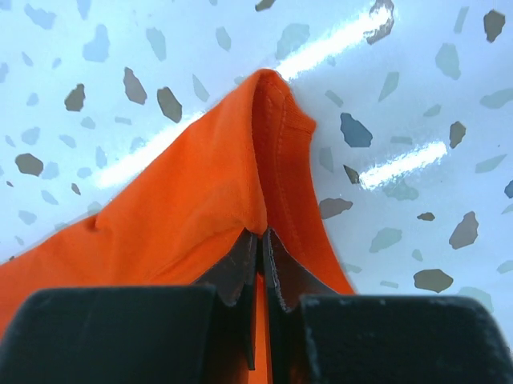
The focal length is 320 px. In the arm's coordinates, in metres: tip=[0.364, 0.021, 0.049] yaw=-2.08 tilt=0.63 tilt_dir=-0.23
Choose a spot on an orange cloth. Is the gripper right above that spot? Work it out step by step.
Orange cloth: at (184, 200)
Where the gripper would land: (271, 214)
Gap right in the picture ≈ -0.054 m
Gap up in the picture ≈ 0.004 m
Picture right, in the arm's axes = (cos(yaw), sin(yaw)) = (cos(-2.08), sin(-2.08)) = (-0.487, -0.873)
Picture up, in the arm's axes = (-sin(yaw), cos(yaw)) = (0.873, -0.487)
Move = gap right × picture right + gap up × picture up = -0.054 × (-0.487, -0.873) + 0.004 × (0.873, -0.487) = (0.030, 0.045) m
New position = tip + move = (0.364, 0.021) + (0.030, 0.045) = (0.394, 0.066) m
Distance to move = √(0.030² + 0.045²) = 0.054 m
Lined up (within 0.02 m)? 0.054 ≥ 0.02, so no
